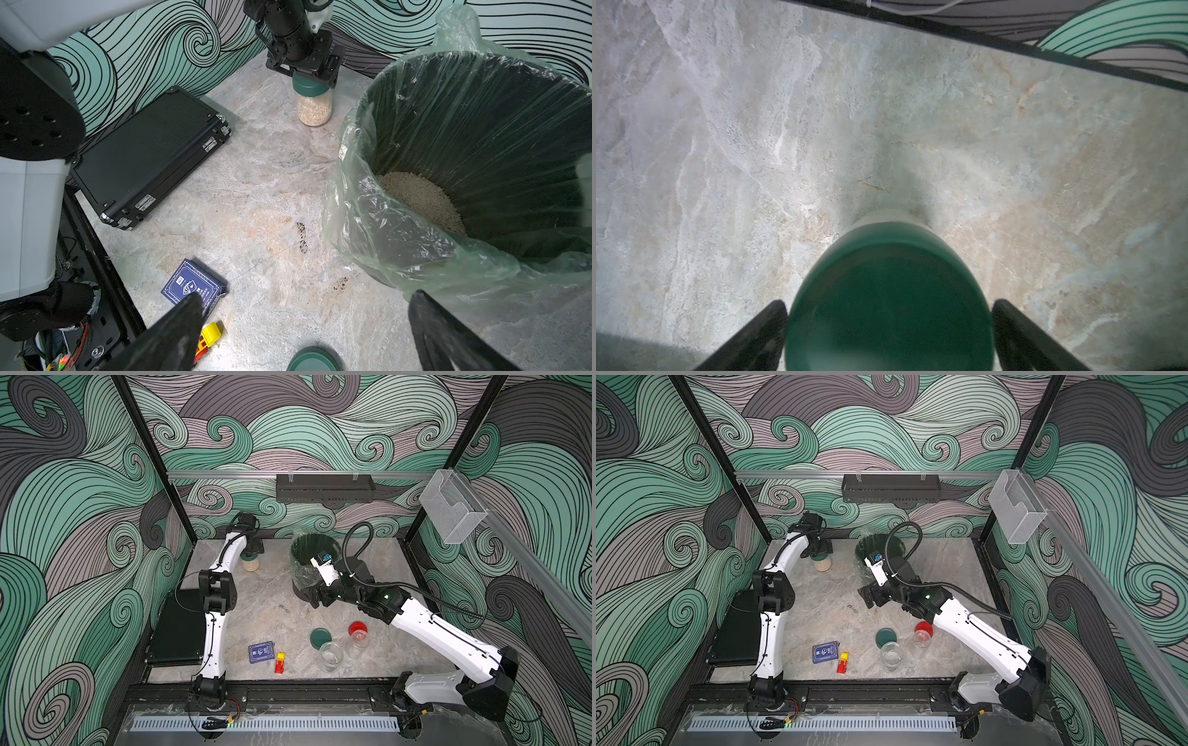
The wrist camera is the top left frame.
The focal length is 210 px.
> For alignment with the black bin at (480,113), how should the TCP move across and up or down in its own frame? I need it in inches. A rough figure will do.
Right: 8 in and up: 2 in.
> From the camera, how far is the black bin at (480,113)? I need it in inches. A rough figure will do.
~9 in.
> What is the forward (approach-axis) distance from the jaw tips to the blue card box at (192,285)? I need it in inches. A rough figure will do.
~7 in.
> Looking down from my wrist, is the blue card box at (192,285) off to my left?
Yes.
